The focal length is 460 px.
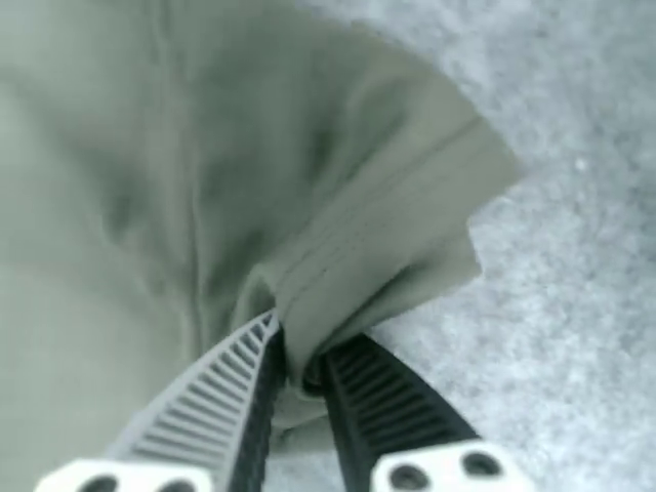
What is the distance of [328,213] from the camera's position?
0.436 ft

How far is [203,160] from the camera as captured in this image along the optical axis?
0.140m

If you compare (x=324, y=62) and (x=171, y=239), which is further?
(x=171, y=239)

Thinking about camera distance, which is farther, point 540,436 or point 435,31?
point 540,436

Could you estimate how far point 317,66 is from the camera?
0.128 metres

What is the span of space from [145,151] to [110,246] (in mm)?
34

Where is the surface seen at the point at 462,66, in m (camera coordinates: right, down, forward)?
(0.039, -0.052, 0.133)

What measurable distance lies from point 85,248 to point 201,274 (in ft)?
0.132

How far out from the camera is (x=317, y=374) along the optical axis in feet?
0.416

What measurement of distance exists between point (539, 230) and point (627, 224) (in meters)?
0.025

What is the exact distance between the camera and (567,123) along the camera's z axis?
5.23 inches

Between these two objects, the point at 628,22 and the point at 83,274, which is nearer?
the point at 628,22

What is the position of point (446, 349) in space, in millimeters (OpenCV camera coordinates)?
(40, 34, 153)

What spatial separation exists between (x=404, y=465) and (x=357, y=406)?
2.4 centimetres

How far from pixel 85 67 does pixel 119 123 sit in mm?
18

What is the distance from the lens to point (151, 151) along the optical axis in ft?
0.469

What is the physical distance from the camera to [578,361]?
0.148 m

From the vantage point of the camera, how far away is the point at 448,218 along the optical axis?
0.128 m

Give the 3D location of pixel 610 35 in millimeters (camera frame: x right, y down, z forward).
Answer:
(78, -58, 126)

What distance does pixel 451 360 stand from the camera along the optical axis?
0.153m
